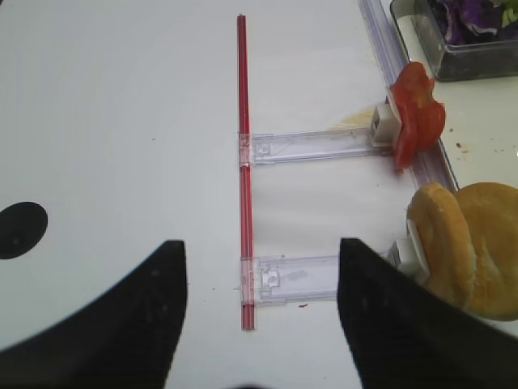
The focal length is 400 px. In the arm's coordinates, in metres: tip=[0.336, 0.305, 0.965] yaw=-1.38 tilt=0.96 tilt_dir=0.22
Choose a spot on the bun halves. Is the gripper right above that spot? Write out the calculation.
Bun halves: pixel (463, 247)
Spot straight below the gripper: (272, 370)
Gap right in the picture ≈ 0.117 m
Gap up in the picture ≈ 0.051 m
Picture right, in the arm's axes = (cos(yaw), sin(yaw)) = (cos(-1.38), sin(-1.38)) = (0.190, -0.982)
Picture up, in the arm's axes = (-sin(yaw), cos(yaw)) = (0.982, 0.190)
Move = gap right × picture right + gap up × picture up = 0.117 × (0.190, -0.982) + 0.051 × (0.982, 0.190) = (0.072, -0.105) m
New position = tip + move = (0.336, 0.305) + (0.072, -0.105) = (0.408, 0.200) m
Distance to move = √(0.072² + (-0.105)²) = 0.127 m
Lined up (within 0.02 m)? 0.127 ≥ 0.02, so no
